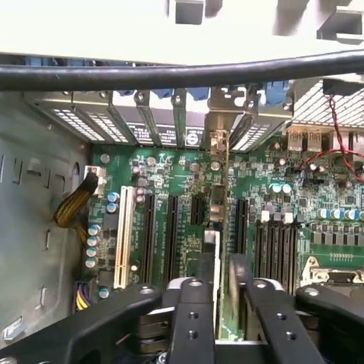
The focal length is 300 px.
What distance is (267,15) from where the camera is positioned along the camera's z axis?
0.984 ft

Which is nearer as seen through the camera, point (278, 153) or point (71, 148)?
point (71, 148)

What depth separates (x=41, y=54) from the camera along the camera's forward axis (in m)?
0.124

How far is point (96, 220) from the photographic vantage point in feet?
0.883

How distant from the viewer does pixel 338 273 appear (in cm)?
26.1

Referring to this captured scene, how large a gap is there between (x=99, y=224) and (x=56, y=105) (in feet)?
0.414

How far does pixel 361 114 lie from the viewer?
0.677 ft

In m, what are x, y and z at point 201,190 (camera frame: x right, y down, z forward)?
(0.018, 0.007, 0.271)

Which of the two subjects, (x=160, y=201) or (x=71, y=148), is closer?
(x=71, y=148)

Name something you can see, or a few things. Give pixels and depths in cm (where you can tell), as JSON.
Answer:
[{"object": "CPU socket", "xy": [339, 272], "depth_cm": 26.1}, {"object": "gpu", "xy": [217, 227]}, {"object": "black cable", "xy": [184, 72]}]

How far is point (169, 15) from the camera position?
0.267 meters

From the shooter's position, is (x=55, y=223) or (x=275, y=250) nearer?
(x=55, y=223)

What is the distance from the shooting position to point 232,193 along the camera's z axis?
10.66 inches

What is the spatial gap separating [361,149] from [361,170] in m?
0.028

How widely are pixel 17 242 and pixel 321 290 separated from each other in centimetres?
16.0

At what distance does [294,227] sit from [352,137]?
3.60 inches

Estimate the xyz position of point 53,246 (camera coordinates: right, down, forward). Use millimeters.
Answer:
(-94, 47, 221)

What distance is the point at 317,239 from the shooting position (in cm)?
25.9
